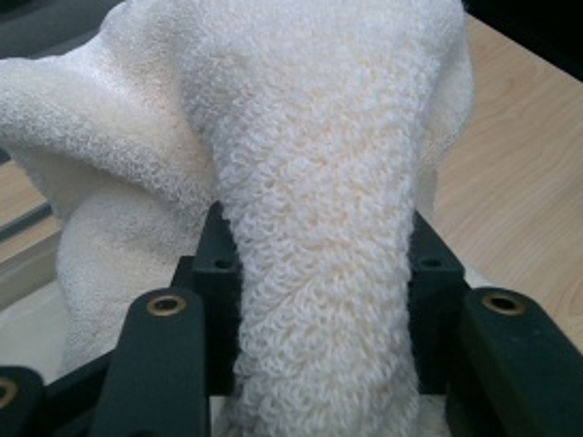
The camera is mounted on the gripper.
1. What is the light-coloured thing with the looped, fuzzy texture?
A cream terry towel
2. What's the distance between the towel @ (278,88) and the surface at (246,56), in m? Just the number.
0.011
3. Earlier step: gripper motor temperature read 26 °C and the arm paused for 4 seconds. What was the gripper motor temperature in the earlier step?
26 °C
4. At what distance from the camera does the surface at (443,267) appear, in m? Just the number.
0.080
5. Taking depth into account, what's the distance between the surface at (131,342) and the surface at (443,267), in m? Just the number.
0.051
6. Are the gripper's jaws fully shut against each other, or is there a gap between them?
The gripper is partly open, with its jaws apart on either side of what it holds.
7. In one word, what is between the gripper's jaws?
Towel
